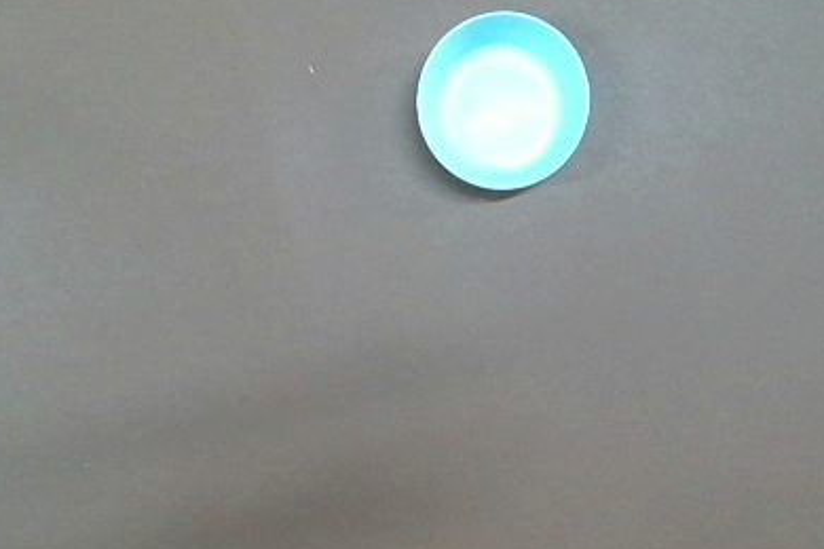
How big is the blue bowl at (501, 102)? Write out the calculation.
Real size ~ 12.2 cm
Edges: (502, 11), (502, 188)
Size in pixels = 188 - 11 = 177 px
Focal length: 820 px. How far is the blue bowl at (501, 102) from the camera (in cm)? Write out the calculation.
Distance from the camera = focal length * real size / size in pixels = 820 * 12.2 / 177 = 56.5 cm
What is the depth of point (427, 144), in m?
0.613
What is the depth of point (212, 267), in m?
0.625
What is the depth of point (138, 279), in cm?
62.8
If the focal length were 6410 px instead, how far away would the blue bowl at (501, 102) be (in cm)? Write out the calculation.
Distance from the camera = focal length * real size / size in pixels = 6410 * 12.2 / 177 = 441.8 cm
